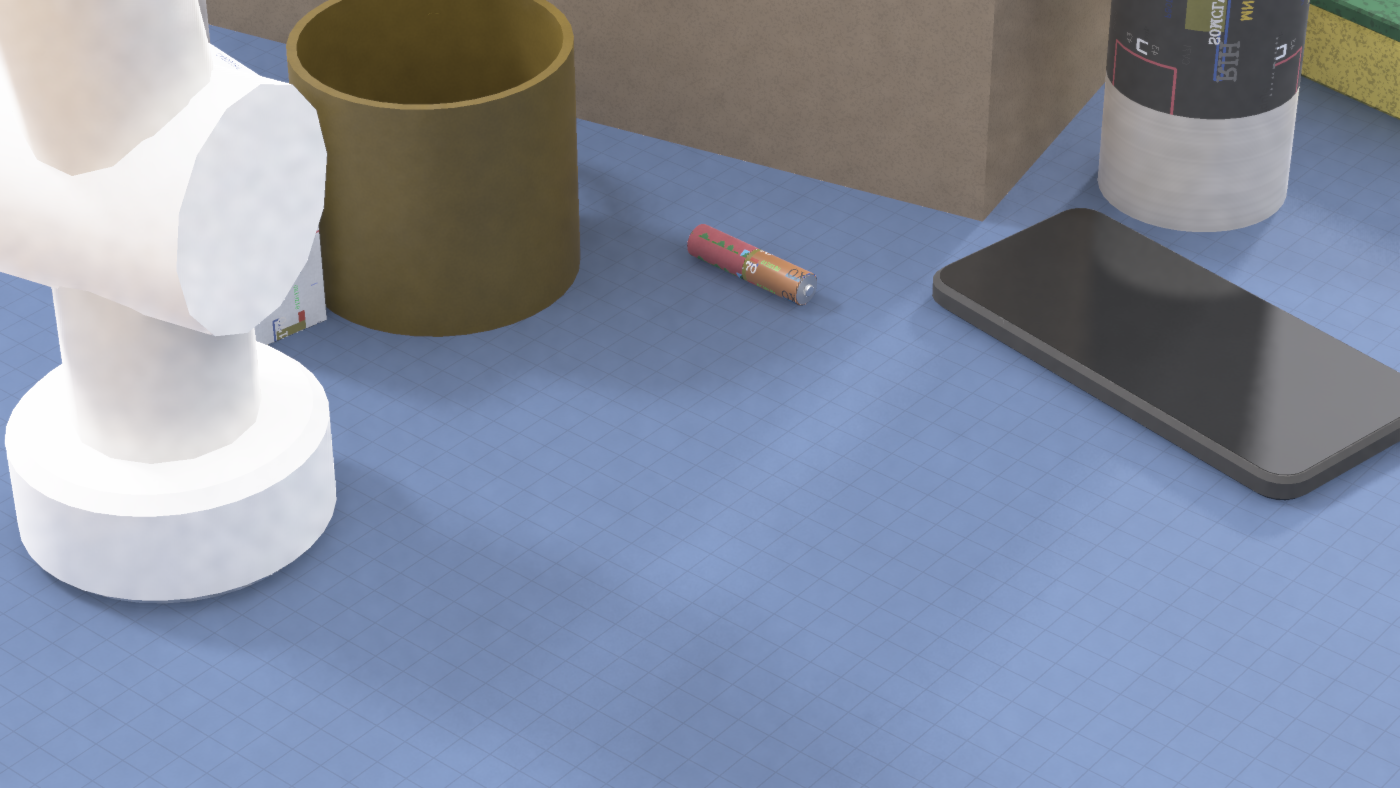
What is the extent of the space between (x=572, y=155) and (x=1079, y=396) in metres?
0.166

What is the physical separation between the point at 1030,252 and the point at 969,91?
0.176 feet

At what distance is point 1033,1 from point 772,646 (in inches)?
10.35

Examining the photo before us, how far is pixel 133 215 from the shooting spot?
2.416ft

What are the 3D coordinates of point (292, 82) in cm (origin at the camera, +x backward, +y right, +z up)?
(-88.9, -11.8, 9.0)

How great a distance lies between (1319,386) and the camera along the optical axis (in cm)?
86.7

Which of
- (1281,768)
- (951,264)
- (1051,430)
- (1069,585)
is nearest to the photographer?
(1281,768)

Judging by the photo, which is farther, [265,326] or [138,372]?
[265,326]

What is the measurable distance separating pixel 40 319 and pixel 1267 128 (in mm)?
377

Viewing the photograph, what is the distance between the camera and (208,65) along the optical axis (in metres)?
0.749

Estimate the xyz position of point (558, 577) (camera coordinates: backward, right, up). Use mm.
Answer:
(-808, -37, -48)

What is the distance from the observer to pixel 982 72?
932mm

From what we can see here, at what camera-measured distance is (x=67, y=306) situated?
0.775 meters

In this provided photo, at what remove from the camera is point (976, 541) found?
0.821 m

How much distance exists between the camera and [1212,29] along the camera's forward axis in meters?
0.915

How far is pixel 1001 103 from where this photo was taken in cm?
94.7

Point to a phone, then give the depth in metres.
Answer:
(1179, 351), 0.883 metres
